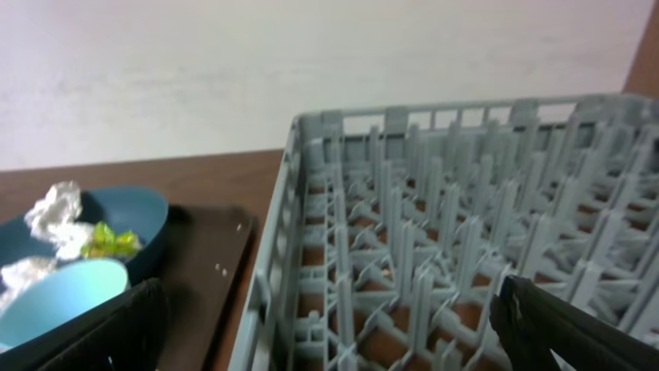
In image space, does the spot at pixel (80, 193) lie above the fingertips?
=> yep
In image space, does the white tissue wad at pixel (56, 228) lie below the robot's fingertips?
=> nope
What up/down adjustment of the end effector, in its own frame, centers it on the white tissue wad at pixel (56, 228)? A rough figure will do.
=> down by 0.13 m
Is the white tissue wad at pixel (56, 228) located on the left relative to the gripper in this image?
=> yep
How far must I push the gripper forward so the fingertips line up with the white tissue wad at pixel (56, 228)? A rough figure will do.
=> 0.25 m
